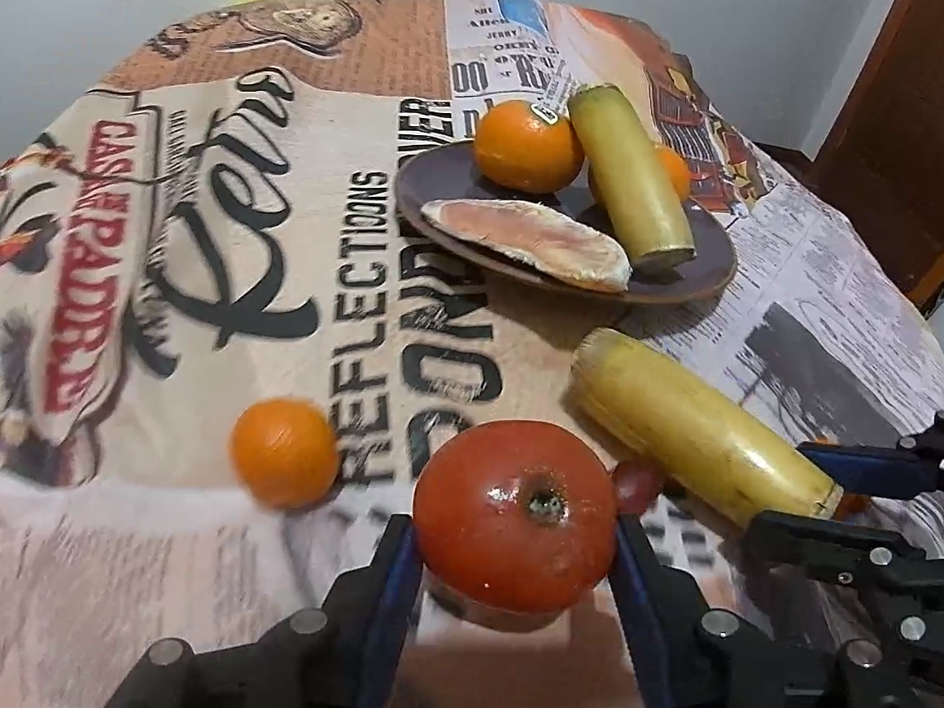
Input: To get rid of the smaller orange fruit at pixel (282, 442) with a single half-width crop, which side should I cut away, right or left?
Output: left
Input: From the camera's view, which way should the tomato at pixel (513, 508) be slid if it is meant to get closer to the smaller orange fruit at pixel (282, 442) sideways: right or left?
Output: left
